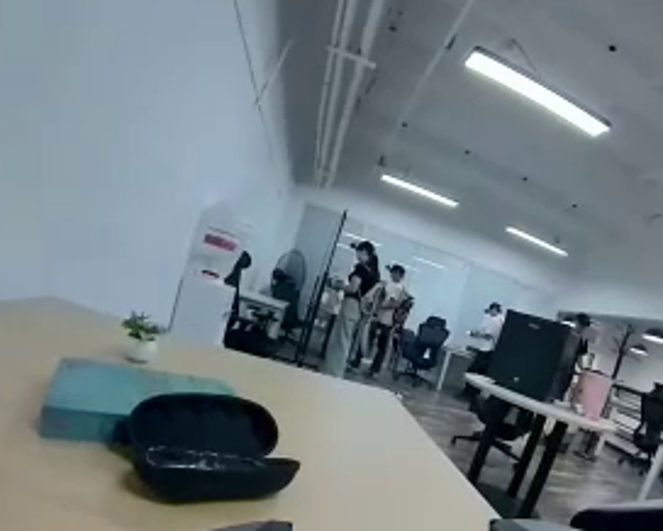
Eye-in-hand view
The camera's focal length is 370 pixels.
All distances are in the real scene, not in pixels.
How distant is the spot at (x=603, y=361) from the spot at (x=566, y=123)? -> 3.27 metres.
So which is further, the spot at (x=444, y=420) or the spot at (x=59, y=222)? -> The spot at (x=444, y=420).
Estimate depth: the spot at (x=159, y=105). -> 1.42 metres.
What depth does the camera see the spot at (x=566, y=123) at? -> 3.72 metres.
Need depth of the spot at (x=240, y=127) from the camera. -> 2.55 metres.
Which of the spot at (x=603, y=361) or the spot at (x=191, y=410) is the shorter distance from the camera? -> The spot at (x=191, y=410).
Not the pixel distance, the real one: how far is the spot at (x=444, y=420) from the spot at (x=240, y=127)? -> 3.38 metres.
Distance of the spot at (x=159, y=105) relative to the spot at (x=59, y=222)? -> 0.65 metres.
